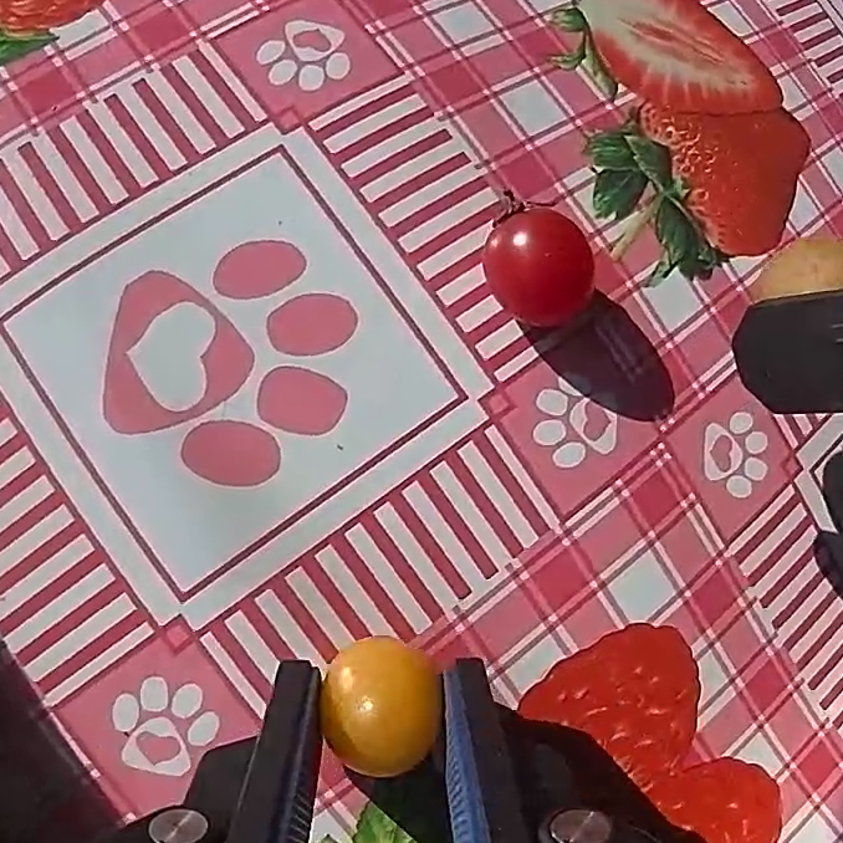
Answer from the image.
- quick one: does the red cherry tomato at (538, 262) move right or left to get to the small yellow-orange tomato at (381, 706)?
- Left.
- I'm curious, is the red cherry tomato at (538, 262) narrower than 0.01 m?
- No.
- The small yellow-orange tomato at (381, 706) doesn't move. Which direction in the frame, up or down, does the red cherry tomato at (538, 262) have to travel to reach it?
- Down.
